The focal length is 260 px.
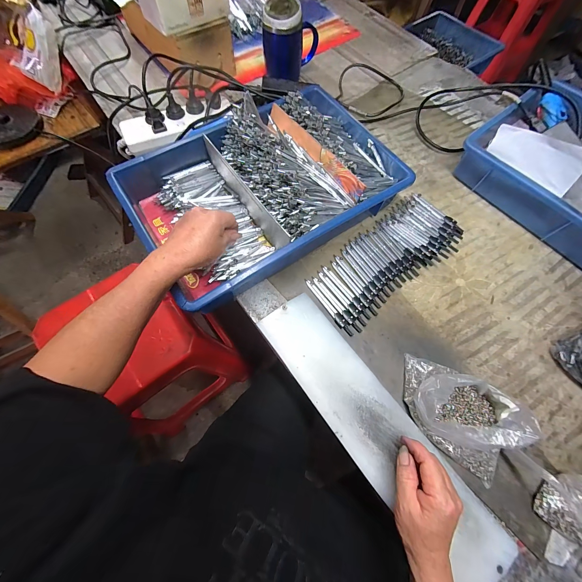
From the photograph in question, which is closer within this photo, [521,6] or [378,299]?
[378,299]

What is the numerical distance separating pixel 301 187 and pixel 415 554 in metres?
0.453

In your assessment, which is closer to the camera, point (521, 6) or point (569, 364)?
point (569, 364)

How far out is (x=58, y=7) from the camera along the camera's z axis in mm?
669

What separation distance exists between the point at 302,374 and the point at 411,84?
28.44 inches

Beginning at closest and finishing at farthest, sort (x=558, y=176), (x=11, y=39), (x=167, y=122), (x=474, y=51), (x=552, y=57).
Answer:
(x=558, y=176), (x=167, y=122), (x=11, y=39), (x=474, y=51), (x=552, y=57)

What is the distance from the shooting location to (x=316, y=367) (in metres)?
0.373

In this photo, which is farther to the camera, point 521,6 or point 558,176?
point 521,6

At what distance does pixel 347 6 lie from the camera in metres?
0.721

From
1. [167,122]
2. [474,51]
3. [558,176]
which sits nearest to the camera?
[558,176]

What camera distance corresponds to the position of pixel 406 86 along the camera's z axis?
0.623m

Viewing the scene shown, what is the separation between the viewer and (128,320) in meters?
0.278

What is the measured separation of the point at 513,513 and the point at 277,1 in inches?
35.75

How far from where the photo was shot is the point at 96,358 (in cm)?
26.0

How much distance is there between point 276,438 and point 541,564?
343 millimetres

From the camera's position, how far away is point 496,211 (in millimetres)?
500

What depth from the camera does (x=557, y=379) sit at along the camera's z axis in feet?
1.249

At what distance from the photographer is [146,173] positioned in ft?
1.450

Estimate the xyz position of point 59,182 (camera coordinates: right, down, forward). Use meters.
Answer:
(-1.126, -0.526, 1.255)

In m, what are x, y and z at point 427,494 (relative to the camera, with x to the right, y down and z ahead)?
(0.141, 0.210, 0.267)

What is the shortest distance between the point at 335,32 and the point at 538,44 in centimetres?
147.7

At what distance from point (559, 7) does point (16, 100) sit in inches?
85.93

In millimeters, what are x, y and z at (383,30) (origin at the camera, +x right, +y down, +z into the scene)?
(248, -695, 690)
